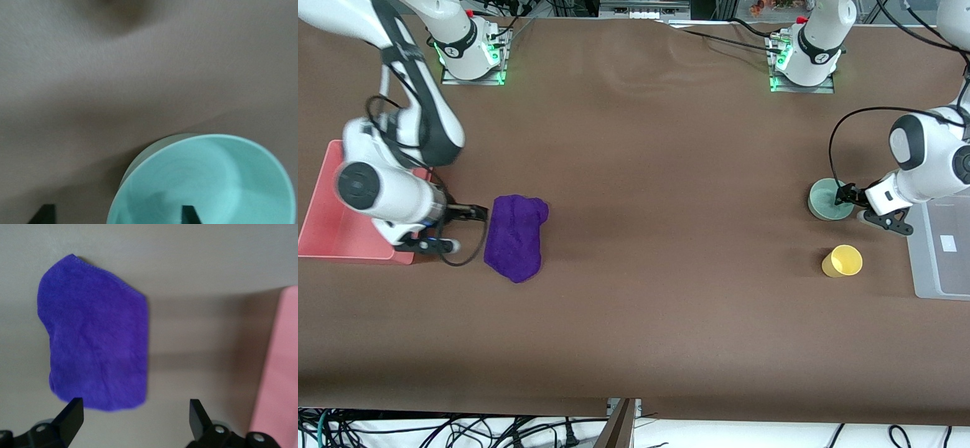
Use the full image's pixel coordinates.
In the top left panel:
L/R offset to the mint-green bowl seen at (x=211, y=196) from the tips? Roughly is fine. Right 7 cm
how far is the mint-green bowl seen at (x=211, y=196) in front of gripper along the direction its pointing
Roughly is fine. 3 cm
